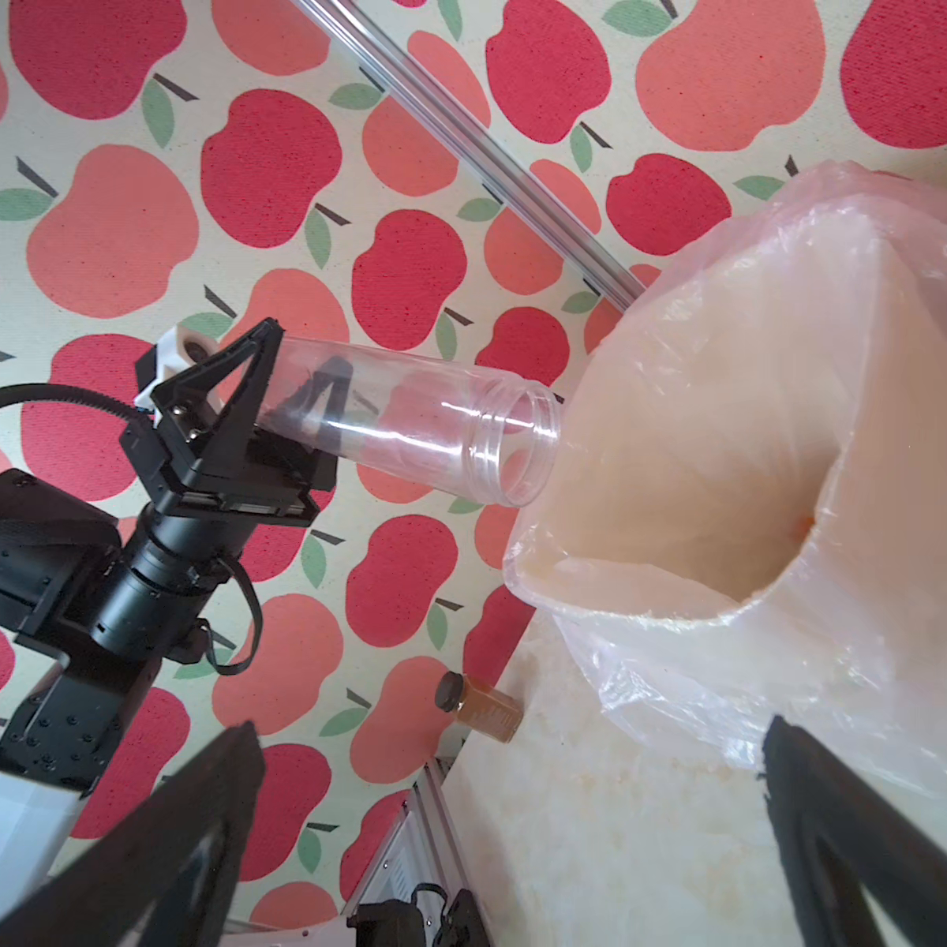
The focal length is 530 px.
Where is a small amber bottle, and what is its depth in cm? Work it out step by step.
Pixel: (491, 712)
Edge pixels: (439, 685), (518, 726)
Size in pixels = √((518 - 439)² + (726 - 685)²) = 89 px
Actual size ≈ 11.7 cm
Depth = focal length × actual size / size in pixels = 530 × 11.7 / 89 = 69.7 cm
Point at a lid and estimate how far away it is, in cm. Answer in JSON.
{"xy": [449, 692], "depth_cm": 64.7}
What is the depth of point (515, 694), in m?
0.72
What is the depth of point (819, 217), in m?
0.26
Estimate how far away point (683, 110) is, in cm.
54.0
